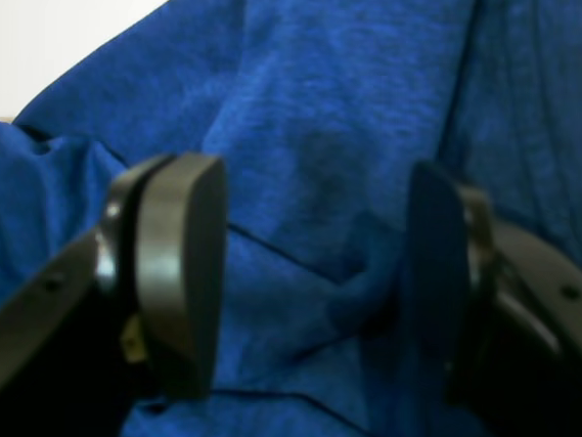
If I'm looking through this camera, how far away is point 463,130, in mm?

Roughly 130 mm.

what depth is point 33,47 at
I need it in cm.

Roughly 25.7 cm.

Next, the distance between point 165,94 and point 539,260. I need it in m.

Roughly 0.133 m.

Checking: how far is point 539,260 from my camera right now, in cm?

Roughly 8.5 cm.

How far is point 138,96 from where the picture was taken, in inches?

Roughly 7.3 in.

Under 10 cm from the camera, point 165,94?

No.

